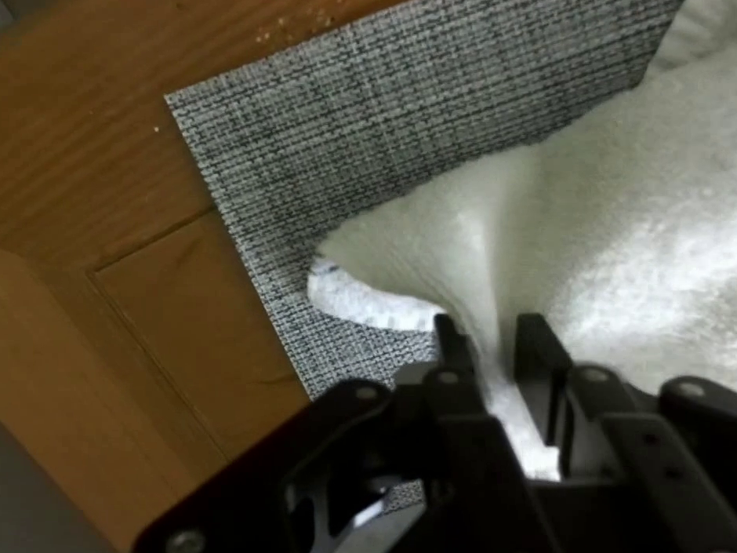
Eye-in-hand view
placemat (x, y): x=368, y=129
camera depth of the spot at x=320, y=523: 10 centimeters
